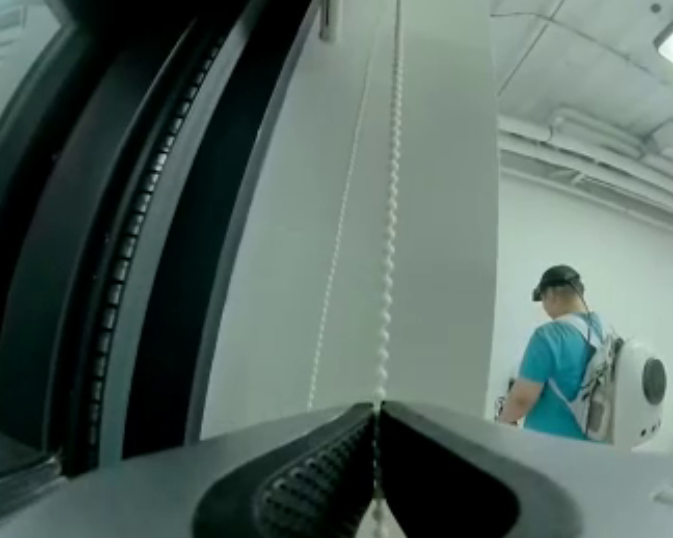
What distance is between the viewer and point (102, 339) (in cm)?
17.4

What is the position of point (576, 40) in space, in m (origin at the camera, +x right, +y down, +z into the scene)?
(1.222, -1.201, 1.119)

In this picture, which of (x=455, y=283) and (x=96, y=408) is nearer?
(x=96, y=408)

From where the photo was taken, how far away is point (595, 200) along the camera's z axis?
1.913m

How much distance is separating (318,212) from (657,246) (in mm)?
3197

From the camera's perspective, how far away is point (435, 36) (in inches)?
12.47

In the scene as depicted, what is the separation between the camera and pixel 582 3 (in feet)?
3.024

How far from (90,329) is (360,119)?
281 mm

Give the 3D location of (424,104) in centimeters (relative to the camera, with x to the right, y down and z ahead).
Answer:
(8.9, -17.2, 29.4)

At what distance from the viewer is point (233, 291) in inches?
10.11

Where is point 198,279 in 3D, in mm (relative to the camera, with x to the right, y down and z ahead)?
(-101, 8, 223)

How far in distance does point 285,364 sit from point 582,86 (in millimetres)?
2207

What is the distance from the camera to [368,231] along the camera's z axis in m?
0.267

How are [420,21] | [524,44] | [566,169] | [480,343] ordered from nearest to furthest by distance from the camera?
[480,343] → [420,21] → [524,44] → [566,169]

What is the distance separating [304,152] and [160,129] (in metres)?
0.127

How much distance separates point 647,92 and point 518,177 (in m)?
1.023

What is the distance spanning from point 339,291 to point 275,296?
53 mm

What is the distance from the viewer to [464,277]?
0.257 m

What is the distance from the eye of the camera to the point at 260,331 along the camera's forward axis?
0.252m

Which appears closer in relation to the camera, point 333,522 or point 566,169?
point 333,522

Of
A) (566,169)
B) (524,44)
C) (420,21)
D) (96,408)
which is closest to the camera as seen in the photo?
(96,408)

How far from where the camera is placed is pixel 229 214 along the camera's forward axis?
9.19 inches

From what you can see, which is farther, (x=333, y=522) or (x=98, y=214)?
(x=98, y=214)
